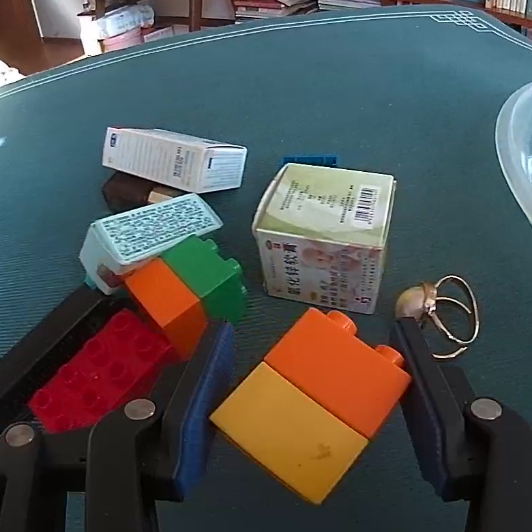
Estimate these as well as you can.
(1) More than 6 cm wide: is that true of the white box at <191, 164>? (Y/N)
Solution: N
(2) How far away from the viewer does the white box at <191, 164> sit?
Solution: It's roughly 0.204 m from the lens.
